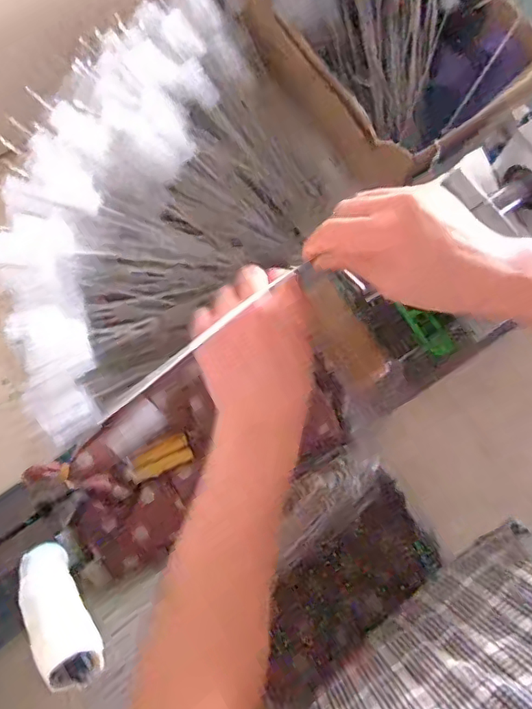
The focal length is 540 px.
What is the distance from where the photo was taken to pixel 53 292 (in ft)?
1.319

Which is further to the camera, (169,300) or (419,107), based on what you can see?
(419,107)

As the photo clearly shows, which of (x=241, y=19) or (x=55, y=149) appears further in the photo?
(x=241, y=19)

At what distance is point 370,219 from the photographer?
32.0 cm

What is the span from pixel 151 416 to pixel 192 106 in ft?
0.864

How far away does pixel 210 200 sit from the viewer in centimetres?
47.9

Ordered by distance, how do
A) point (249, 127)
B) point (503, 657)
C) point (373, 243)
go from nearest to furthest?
1. point (503, 657)
2. point (373, 243)
3. point (249, 127)

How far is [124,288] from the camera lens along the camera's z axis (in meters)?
0.442

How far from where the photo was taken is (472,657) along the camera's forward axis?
268 millimetres

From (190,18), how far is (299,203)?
7.59 inches

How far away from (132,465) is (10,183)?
0.748 ft

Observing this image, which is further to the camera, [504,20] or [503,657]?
[504,20]

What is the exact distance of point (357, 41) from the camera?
0.540 m

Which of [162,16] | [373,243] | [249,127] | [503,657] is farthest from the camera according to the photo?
[249,127]

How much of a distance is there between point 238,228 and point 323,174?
12.5 centimetres

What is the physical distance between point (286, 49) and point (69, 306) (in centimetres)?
32.2

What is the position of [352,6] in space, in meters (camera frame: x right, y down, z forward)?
(0.086, -0.346, 0.536)

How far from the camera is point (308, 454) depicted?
1.483 ft

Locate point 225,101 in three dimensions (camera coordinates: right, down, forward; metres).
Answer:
(-0.038, -0.234, 0.498)

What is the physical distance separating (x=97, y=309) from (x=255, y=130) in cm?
23.1

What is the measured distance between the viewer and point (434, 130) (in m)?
0.532

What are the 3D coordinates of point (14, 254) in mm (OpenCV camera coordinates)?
(-177, -70, 378)

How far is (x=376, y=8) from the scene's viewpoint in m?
0.524
